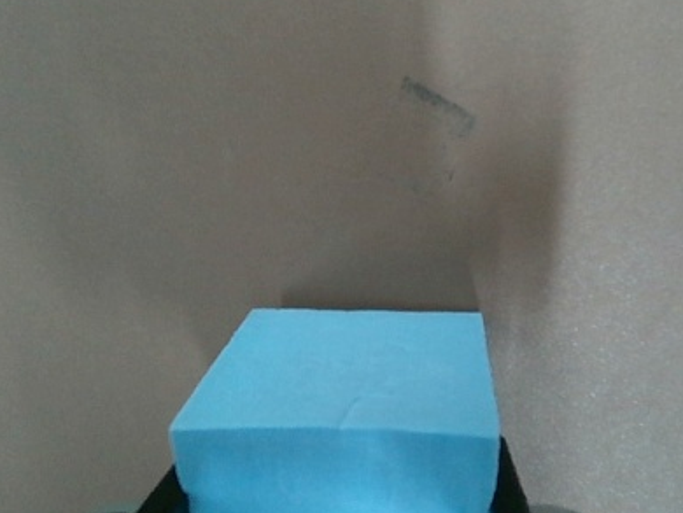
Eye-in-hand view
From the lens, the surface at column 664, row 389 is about 17.1 centimetres away.
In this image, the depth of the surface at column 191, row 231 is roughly 18.2 centimetres.
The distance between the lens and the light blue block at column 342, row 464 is 12.1 centimetres.
